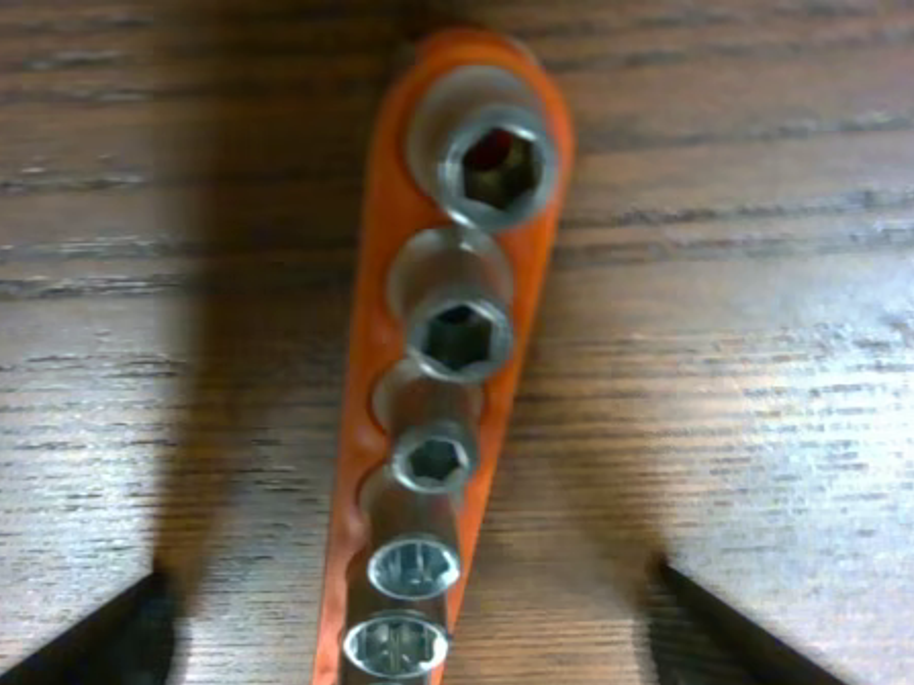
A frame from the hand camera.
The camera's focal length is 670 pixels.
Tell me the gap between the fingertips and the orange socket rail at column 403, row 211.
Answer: approximately 6.3 cm
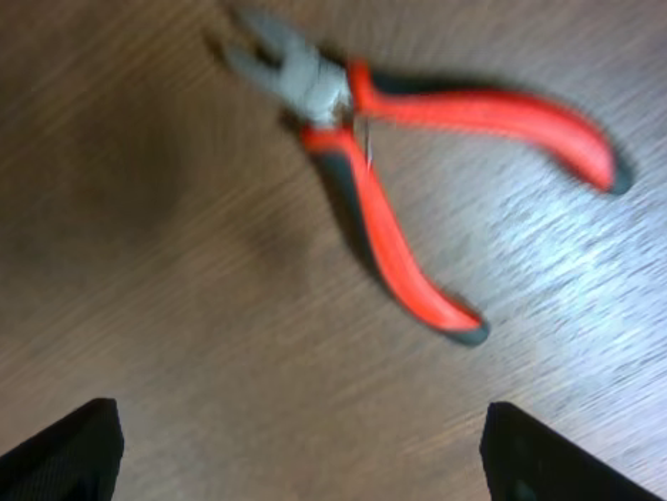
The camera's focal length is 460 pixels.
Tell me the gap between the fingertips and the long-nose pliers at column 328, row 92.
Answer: approximately 8.0 cm
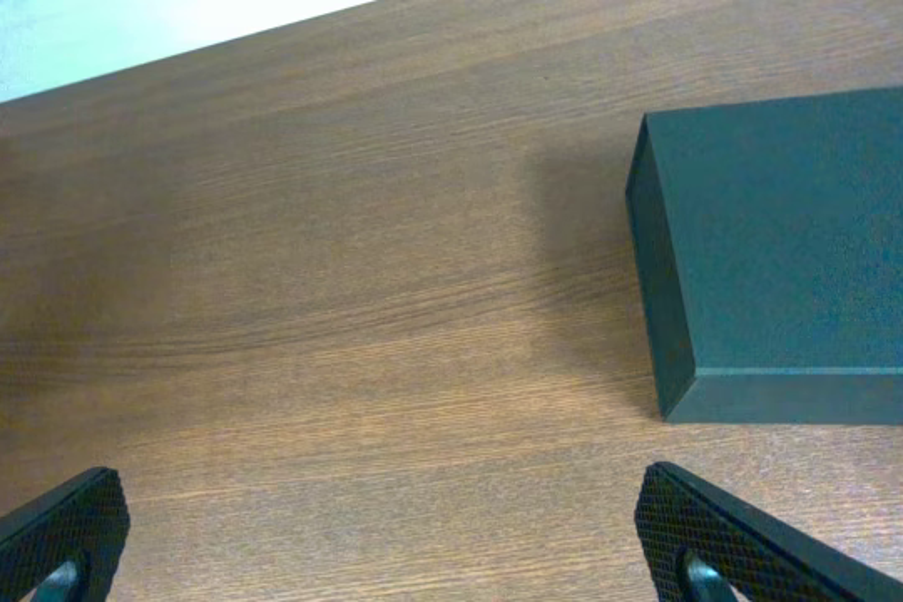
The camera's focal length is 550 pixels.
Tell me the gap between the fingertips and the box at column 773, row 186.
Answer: approximately 32.1 cm
